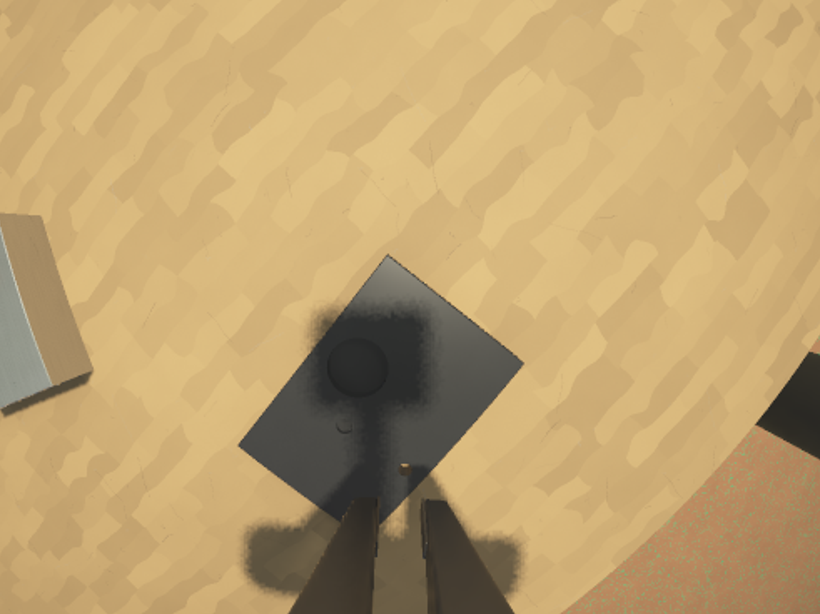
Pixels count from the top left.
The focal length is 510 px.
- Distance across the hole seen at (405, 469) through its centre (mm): 6
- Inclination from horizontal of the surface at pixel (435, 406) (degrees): 0
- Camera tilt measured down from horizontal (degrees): 83
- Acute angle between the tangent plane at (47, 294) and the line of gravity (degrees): 0
